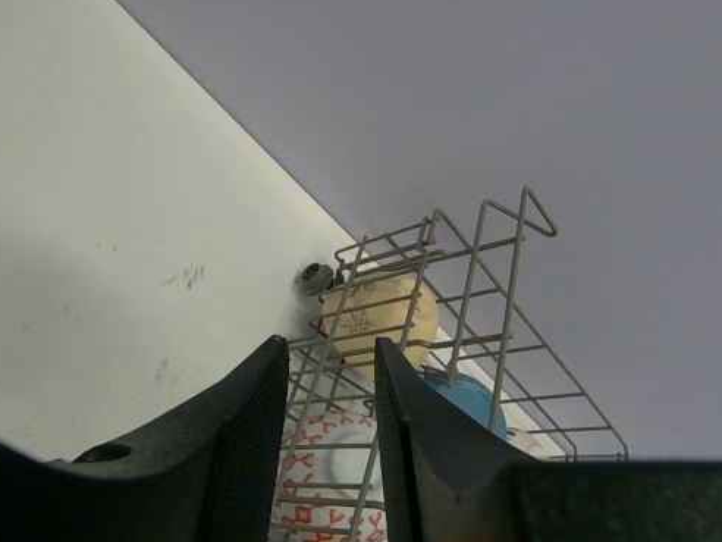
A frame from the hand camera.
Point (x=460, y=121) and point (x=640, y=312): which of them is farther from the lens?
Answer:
Point (x=640, y=312)
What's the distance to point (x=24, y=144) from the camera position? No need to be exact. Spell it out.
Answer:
Sixteen inches
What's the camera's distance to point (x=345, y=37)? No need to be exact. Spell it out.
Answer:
Nineteen inches
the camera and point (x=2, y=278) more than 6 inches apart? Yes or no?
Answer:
Yes
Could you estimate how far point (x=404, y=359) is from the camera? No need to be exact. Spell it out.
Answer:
Five inches
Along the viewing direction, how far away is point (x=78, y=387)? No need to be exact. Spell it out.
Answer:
Sixteen inches
